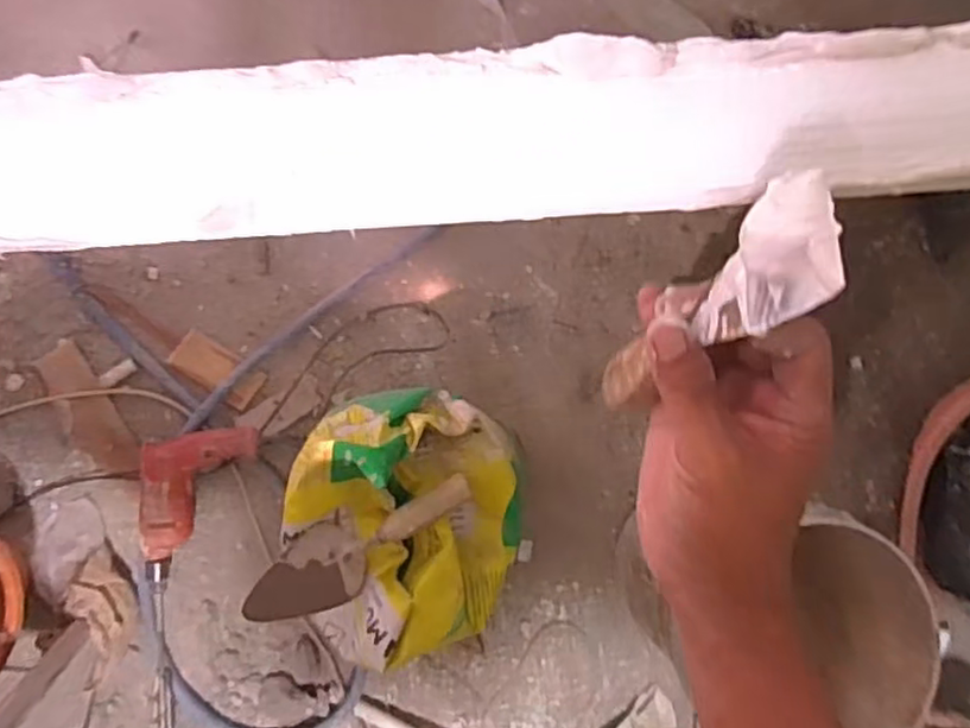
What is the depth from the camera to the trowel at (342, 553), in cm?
86.6
